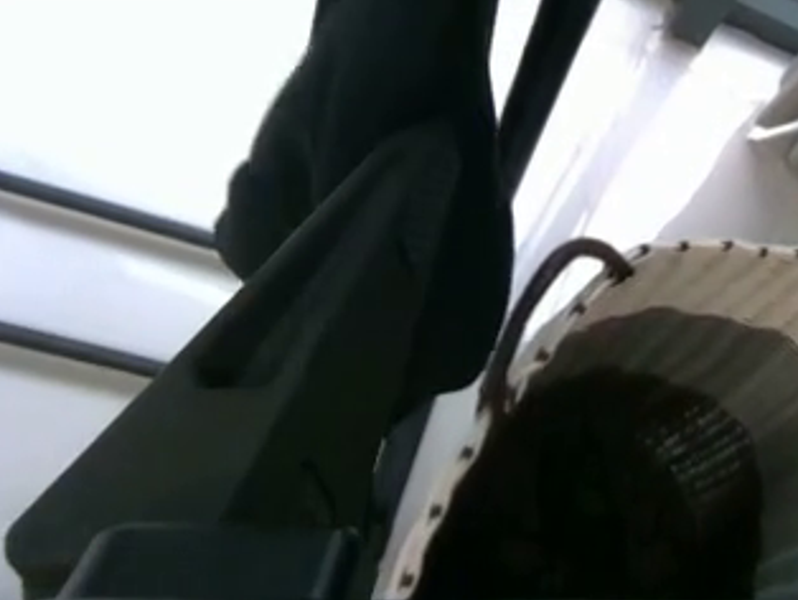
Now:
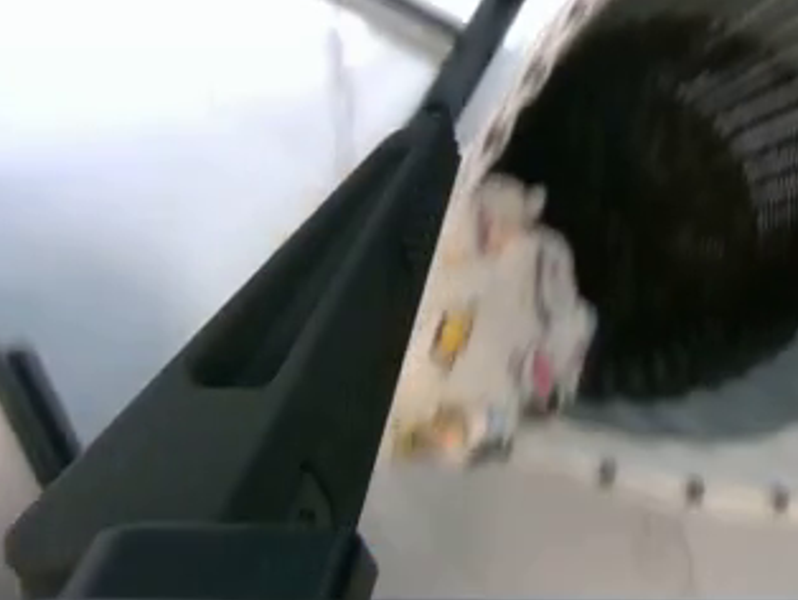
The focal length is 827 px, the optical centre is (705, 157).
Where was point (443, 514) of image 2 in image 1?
out of view
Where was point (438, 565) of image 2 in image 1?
out of view
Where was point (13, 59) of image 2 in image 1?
out of view
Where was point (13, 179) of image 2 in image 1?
out of view
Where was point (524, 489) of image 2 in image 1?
out of view
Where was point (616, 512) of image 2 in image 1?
out of view
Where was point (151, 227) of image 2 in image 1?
out of view
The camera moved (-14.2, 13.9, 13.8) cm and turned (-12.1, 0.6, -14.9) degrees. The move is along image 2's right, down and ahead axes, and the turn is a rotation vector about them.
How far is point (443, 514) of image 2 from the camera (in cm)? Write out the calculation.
In image 1: out of view, so can't triangulate
Depth by eye ≈ 71.9 cm
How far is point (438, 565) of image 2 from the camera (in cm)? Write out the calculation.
In image 1: out of view, so can't triangulate
Depth by eye ≈ 71.3 cm
